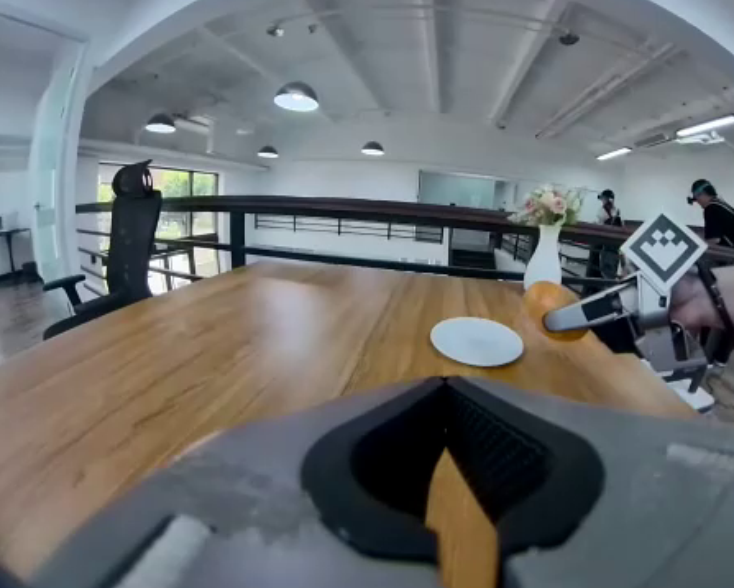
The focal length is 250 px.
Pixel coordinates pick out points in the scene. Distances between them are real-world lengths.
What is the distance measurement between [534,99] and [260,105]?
590.2 centimetres

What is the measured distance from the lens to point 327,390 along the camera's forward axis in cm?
31.0

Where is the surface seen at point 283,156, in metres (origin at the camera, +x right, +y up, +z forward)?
(-2.264, 3.327, 5.746)

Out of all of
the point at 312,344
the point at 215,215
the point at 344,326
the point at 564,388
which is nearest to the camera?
the point at 564,388

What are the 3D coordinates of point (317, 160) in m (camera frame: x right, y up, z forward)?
(-1.315, 3.143, 5.538)

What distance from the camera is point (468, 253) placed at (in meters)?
5.11

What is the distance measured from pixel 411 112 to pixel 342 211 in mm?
5382

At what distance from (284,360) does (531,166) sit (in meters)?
6.07

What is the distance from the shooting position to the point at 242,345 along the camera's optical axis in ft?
1.29

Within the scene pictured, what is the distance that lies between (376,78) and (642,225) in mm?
5177

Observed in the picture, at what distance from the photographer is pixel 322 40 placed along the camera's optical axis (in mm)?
2514

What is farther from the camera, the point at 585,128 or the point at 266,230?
the point at 266,230

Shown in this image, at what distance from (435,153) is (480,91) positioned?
1.66 m

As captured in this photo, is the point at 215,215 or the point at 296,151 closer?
the point at 296,151

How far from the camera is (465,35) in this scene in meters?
2.06

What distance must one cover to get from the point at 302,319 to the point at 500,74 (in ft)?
15.72

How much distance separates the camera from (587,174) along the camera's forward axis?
150.37 inches

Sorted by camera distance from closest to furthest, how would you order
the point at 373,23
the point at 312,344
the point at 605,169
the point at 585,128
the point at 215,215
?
the point at 312,344 < the point at 373,23 < the point at 585,128 < the point at 605,169 < the point at 215,215

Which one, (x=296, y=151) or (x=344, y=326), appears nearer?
(x=344, y=326)

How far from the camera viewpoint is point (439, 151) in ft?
15.46

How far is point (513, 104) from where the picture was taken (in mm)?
3391

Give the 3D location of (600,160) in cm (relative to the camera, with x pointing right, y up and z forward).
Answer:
(539.1, 305.4, 359.5)

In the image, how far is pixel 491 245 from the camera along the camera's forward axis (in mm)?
5081
